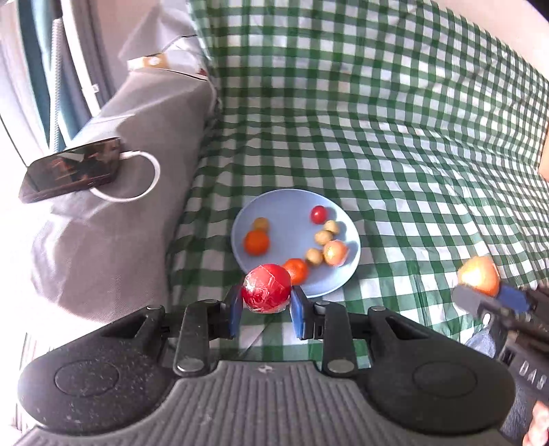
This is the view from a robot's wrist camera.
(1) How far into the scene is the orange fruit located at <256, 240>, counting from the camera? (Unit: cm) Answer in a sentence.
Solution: The depth of the orange fruit located at <256, 240> is 36.4 cm.
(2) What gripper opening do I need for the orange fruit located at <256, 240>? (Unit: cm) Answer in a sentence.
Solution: To fit around the orange fruit located at <256, 240>, the fingers should spread 3.8 cm.
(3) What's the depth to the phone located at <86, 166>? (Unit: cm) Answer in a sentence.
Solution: Looking through the camera, the phone located at <86, 166> is about 24.1 cm away.
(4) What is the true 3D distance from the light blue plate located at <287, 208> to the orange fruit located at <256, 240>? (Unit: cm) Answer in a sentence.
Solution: The distance of the light blue plate located at <287, 208> from the orange fruit located at <256, 240> is about 9.4 cm.
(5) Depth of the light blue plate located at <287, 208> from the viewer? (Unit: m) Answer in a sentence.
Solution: The light blue plate located at <287, 208> lies at roughly 0.427 m from the camera.
